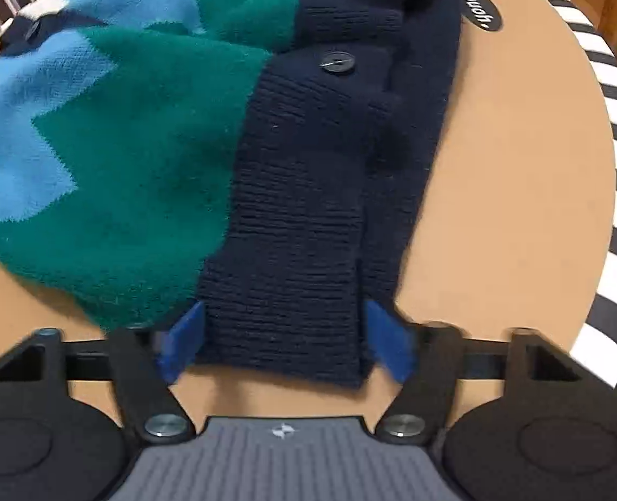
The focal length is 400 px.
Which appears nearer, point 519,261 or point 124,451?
point 124,451

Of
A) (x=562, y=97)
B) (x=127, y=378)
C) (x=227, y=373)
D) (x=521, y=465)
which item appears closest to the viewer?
(x=521, y=465)

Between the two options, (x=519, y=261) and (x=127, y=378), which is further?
(x=519, y=261)

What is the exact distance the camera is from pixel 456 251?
0.655 feet

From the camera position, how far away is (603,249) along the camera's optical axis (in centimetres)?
18.2

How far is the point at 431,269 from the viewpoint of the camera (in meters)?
0.198

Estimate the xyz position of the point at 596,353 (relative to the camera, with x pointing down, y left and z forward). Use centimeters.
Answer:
(5.2, -14.1, 15.6)

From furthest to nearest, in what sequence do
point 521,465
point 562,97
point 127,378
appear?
point 562,97, point 127,378, point 521,465

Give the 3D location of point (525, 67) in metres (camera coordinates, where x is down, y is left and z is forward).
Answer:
(-0.137, -0.169, 0.256)

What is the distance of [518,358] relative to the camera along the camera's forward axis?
0.079 m

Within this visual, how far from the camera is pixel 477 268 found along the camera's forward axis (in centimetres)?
19.3

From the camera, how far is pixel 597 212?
0.193 metres

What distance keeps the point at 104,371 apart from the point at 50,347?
0.58 inches

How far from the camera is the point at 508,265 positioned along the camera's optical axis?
19.1 centimetres

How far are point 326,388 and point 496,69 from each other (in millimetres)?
251

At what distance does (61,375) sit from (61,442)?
0.025 metres

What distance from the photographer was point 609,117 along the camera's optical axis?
221 mm

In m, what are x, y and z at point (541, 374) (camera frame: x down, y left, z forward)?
(0.030, -0.055, 0.081)

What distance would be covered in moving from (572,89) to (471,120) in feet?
0.328

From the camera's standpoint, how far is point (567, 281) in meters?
0.180

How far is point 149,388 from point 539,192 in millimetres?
223

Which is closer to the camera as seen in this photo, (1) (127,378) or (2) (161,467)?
(2) (161,467)

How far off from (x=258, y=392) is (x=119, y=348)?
0.367 feet
